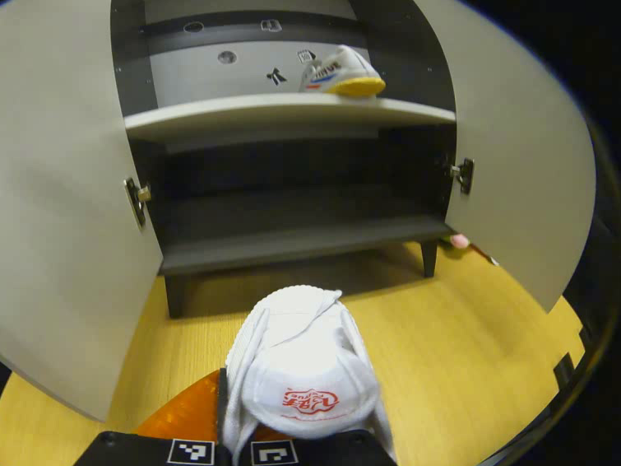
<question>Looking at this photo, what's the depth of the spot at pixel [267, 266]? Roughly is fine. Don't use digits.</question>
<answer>forty-nine centimetres</answer>
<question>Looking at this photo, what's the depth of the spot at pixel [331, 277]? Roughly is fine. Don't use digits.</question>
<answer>forty-six centimetres</answer>
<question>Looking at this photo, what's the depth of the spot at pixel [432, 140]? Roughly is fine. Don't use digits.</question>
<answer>thirty-eight centimetres</answer>
